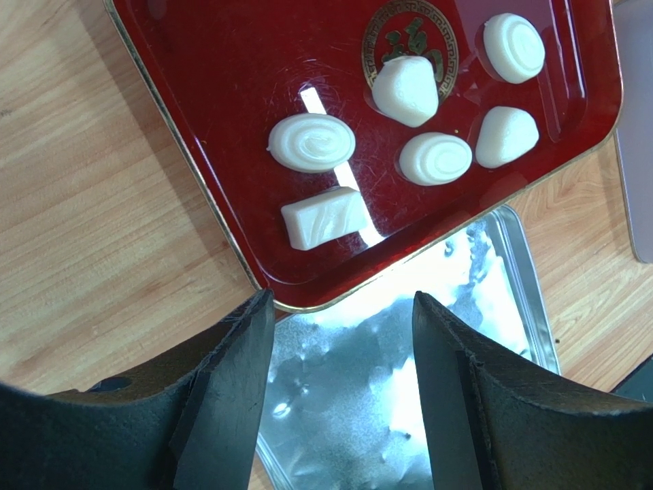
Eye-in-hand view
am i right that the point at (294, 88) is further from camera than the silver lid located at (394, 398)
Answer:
No
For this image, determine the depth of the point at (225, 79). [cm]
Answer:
18.8 cm
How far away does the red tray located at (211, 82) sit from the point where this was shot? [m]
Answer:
0.186 m
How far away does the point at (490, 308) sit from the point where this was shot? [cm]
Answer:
26.6 cm
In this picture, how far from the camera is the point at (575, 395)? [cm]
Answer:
6.6 cm
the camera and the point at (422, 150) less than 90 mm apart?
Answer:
No
